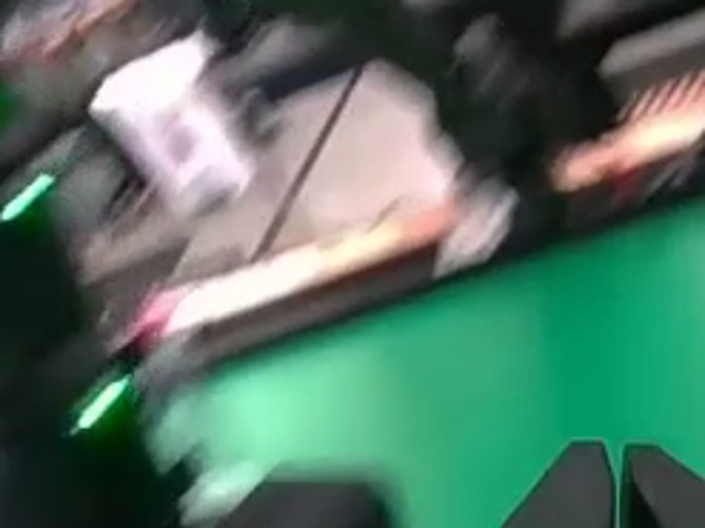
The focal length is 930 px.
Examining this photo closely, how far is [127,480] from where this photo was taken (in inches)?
10.53

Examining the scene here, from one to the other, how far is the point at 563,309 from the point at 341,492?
413 mm

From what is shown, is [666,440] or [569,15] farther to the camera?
[569,15]

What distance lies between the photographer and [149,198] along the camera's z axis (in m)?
4.157

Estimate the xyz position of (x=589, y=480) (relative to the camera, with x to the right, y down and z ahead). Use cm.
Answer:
(2.4, 2.2, 8.9)

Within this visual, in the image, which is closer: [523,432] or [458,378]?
[523,432]

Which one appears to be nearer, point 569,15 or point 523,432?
point 523,432

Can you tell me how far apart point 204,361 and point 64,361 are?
0.576 metres

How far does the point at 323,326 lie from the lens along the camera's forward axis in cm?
78.8

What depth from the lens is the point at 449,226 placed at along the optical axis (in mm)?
803

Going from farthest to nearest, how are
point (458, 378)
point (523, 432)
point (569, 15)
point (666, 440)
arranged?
point (569, 15)
point (458, 378)
point (523, 432)
point (666, 440)

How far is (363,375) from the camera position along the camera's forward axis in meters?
0.694

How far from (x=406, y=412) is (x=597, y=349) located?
137 millimetres

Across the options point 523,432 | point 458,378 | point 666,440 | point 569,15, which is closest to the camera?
point 666,440

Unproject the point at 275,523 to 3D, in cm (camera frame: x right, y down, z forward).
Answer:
(-1.9, 6.8, 24.5)

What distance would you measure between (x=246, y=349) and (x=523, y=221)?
0.866 feet

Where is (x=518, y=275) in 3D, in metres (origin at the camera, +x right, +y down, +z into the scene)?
(0.129, 0.009, 0.706)

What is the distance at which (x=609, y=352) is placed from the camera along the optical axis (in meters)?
0.568

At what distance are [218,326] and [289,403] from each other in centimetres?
17.9

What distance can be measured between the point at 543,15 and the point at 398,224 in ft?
1.113

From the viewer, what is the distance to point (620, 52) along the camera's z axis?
0.998 meters

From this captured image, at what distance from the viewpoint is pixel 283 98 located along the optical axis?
1140 mm

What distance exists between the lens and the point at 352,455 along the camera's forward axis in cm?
61.4
